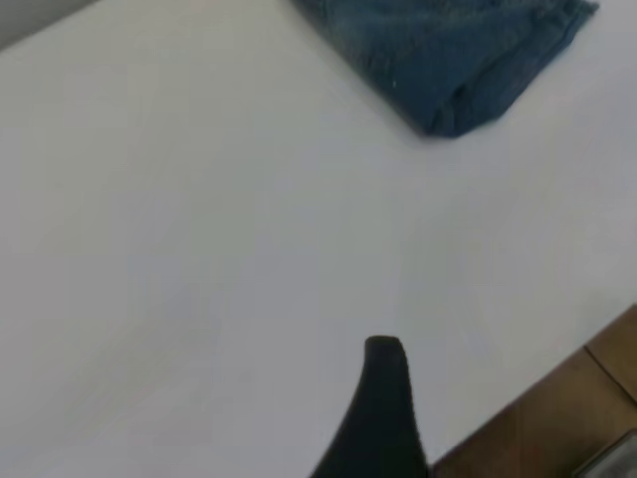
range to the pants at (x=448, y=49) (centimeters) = 58.5
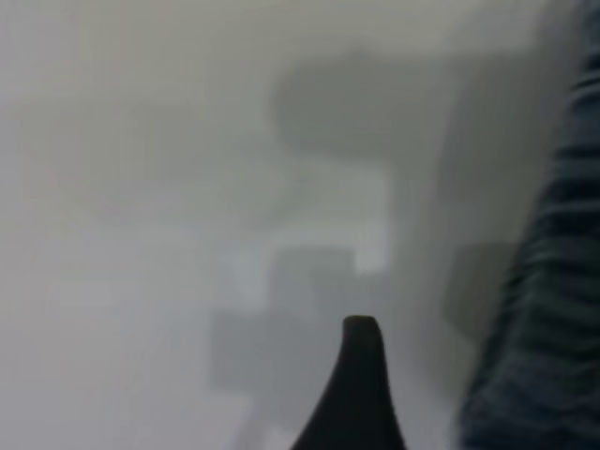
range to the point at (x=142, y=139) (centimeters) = 17.4
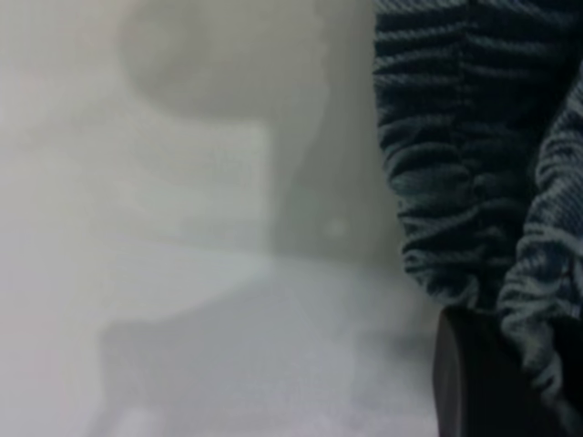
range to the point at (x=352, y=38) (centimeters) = 14.2
